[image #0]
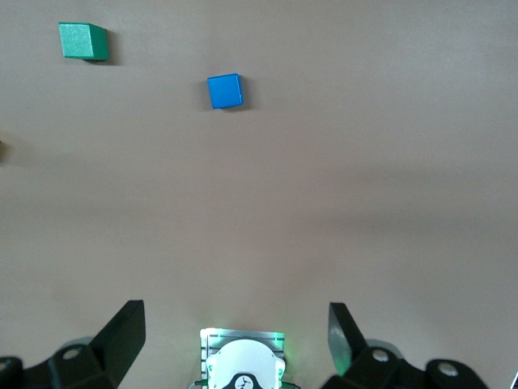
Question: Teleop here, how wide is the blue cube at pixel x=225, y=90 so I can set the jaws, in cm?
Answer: Approx. 5.7 cm.

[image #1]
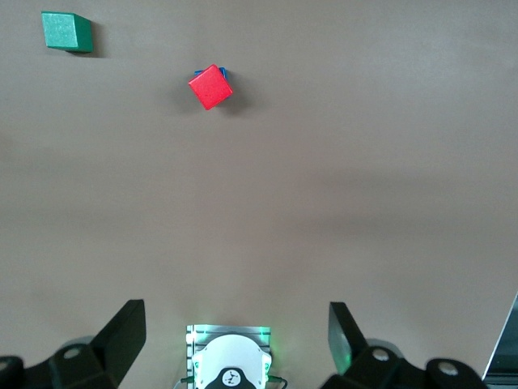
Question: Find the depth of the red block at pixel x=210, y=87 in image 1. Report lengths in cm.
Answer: Approx. 46.6 cm.

